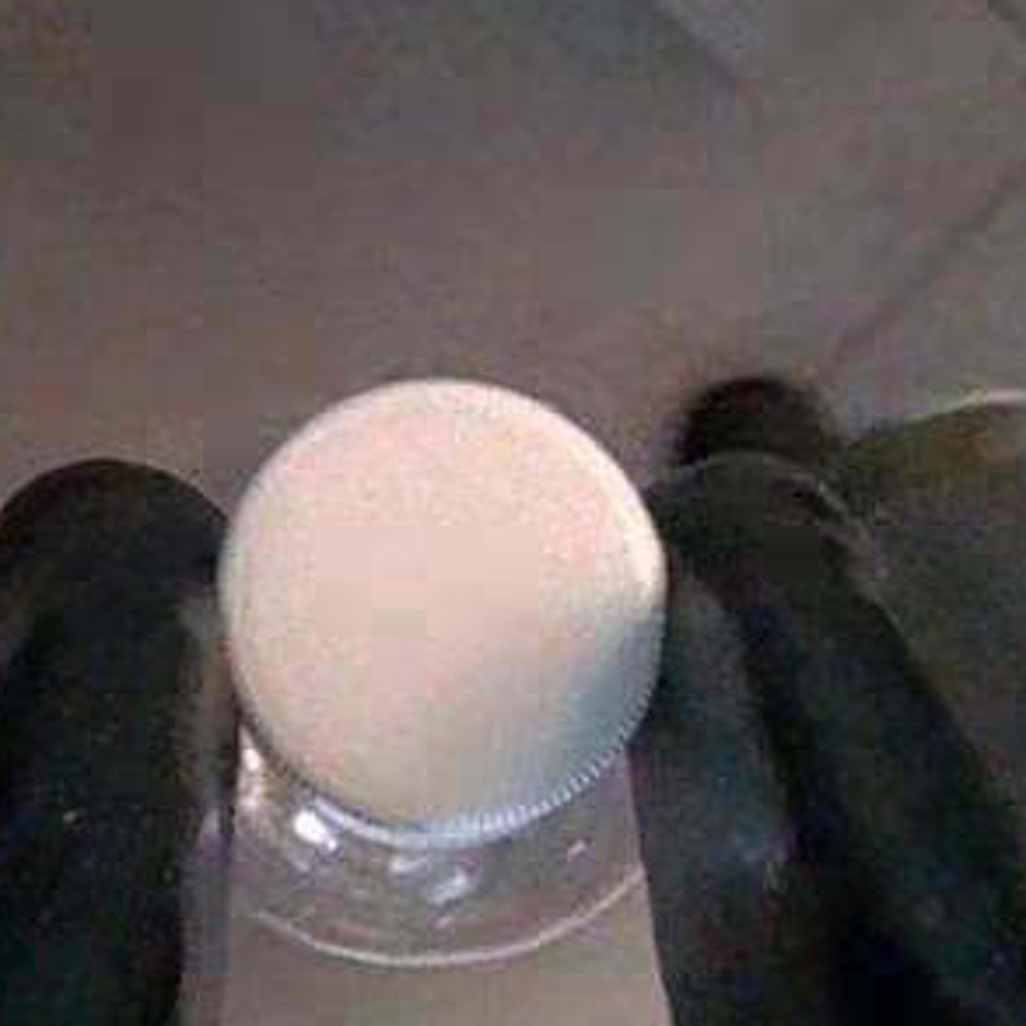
Seen from the camera, the white cap lies at a depth of nine centimetres.
The breadth of the white cap is about three centimetres.
